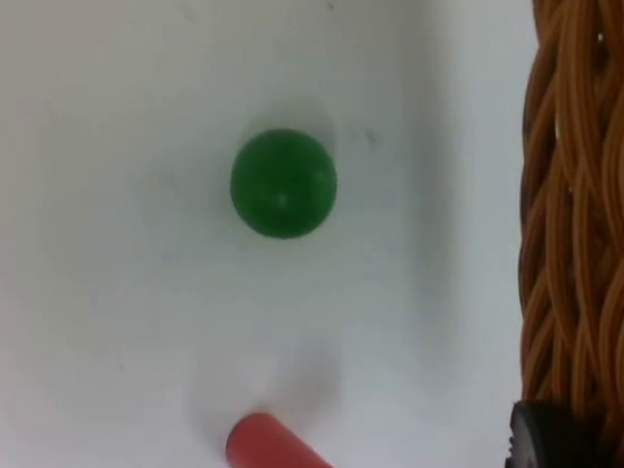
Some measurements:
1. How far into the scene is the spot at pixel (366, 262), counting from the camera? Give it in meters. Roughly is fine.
0.33
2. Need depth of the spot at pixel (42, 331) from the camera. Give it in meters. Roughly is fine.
0.27
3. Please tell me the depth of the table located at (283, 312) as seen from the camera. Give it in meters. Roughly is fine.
0.31
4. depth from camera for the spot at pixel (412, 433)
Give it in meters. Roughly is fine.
0.35
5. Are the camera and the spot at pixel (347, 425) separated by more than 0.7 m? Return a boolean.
false
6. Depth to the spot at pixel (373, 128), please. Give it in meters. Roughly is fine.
0.33
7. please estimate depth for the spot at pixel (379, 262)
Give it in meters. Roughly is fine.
0.33
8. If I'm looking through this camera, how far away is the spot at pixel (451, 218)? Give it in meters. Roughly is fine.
0.35
